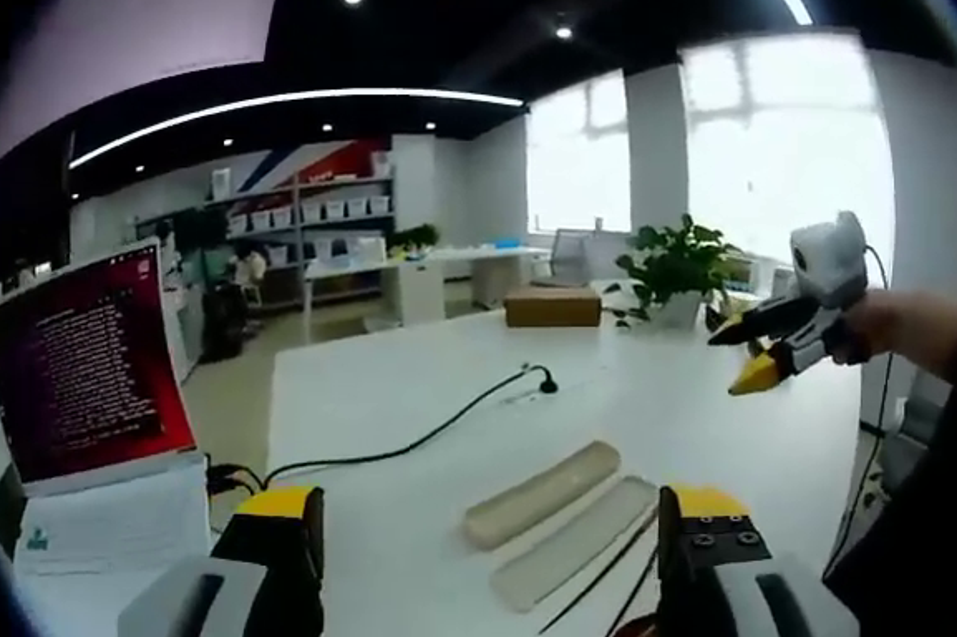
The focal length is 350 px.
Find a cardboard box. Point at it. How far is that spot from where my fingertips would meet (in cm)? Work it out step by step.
Where the fingertips would meet: pixel (497, 464), depth: about 12.4 cm
Cardboard box: pixel (533, 306), depth: about 107.4 cm
Ahead = object depth - fingertip depth = 107.4 - 12.4 = 95.0 cm
Right of the fingertips: about 9.3 cm
Down from the fingertips: about -12.2 cm
Distance = sqrt(ahead^2 + right^2 + down^2) = sqrt(95.0^2 + 9.3^2 + (-12.2)^2) = 96.2 cm
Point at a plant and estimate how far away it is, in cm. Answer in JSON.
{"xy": [672, 261], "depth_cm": 101.0}
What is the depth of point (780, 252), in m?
1.85
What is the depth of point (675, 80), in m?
2.11
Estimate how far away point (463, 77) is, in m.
3.61
